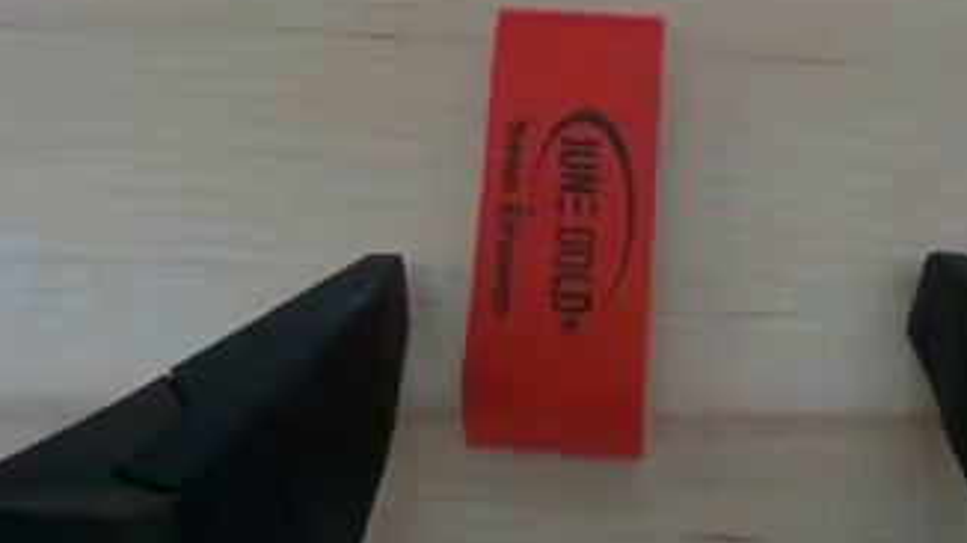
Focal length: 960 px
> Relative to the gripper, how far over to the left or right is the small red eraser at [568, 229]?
Something like 10 mm left.
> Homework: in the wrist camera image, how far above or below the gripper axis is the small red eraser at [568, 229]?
Estimate: 11 mm up.
